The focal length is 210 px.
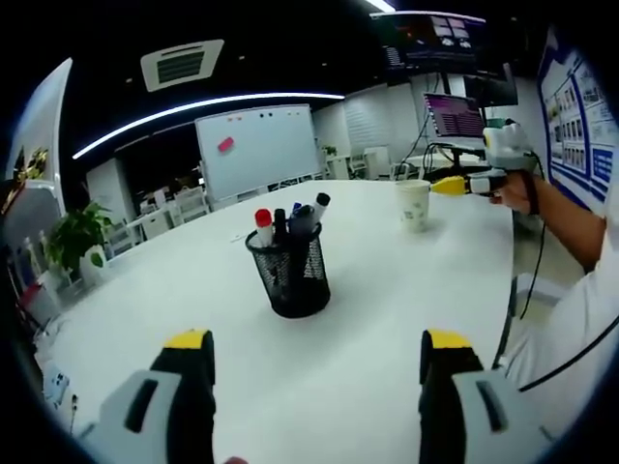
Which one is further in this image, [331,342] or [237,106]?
[237,106]

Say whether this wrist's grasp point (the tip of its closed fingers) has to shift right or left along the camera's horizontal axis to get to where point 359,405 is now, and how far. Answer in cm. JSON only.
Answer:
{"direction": "right", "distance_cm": 3.6}

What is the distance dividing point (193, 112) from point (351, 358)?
17.615 ft

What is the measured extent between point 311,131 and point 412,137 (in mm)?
3867

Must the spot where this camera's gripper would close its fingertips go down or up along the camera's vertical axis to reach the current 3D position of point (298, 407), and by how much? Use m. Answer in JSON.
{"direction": "down", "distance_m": 0.094}

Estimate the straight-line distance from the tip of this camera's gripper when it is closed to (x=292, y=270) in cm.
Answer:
8.9

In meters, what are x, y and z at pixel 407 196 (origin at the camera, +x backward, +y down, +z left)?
(-0.348, -0.072, -0.167)

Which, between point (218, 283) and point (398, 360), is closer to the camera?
point (398, 360)

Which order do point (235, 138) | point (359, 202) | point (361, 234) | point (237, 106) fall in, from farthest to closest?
point (237, 106)
point (235, 138)
point (359, 202)
point (361, 234)

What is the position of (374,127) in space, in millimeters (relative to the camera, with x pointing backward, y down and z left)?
(-4771, -2903, -1533)

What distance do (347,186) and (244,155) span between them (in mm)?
768

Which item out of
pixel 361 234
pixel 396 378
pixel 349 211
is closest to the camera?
pixel 396 378

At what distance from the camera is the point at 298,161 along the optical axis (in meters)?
1.487

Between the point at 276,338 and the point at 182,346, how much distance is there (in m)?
0.150

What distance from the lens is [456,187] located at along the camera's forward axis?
0.246 metres

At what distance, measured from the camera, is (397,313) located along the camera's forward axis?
0.677ft

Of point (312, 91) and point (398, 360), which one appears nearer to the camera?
point (398, 360)

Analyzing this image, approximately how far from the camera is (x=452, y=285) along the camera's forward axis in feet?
0.716

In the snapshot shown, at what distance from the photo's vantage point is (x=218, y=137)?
3.651 ft

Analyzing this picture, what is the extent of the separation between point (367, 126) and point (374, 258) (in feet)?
18.542

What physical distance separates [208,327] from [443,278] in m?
0.330

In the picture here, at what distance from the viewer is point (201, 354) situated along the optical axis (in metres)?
0.071

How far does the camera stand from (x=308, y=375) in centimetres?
15.7

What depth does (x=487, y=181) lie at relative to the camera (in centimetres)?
21.6

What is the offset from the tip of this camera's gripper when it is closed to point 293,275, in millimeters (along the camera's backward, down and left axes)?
(-87, -8, 23)

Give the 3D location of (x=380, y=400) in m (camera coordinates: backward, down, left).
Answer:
(-0.119, 0.133, -0.051)

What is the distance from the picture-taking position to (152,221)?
221.3cm
